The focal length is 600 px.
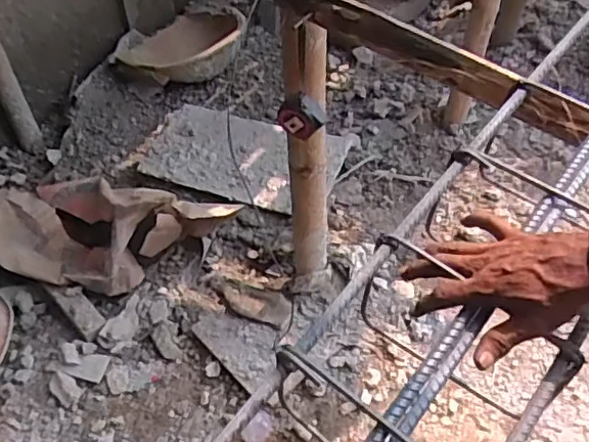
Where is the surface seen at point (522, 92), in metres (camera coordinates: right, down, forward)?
(0.261, -0.147, 0.686)

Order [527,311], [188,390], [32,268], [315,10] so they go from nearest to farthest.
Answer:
[527,311]
[315,10]
[188,390]
[32,268]

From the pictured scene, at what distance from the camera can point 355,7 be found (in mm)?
806

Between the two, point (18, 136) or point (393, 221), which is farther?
point (18, 136)

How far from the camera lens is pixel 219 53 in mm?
2058

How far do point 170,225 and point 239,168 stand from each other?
30.8cm

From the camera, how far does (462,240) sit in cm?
158.0

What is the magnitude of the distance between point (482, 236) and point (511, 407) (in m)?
0.42

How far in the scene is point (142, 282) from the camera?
66.02 inches

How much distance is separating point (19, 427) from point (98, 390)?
0.19 metres

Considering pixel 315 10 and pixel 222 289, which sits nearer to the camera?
pixel 315 10

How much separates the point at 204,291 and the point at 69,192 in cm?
49.5

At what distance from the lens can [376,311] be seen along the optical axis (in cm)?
149.9

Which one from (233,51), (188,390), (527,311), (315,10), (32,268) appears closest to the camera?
(527,311)

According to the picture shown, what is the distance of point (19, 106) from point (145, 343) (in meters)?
1.13

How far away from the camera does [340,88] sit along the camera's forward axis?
201.4 centimetres

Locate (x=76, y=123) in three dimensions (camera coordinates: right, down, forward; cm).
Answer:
(-78.7, -35.2, 220.2)

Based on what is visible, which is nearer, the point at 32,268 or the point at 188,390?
the point at 188,390

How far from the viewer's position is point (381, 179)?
1.71m

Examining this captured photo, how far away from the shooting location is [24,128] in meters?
2.22

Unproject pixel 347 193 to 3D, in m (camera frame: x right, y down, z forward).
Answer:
(0.148, -0.076, 1.691)

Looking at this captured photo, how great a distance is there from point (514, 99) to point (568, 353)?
30.5 centimetres

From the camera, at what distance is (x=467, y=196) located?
162.6 cm
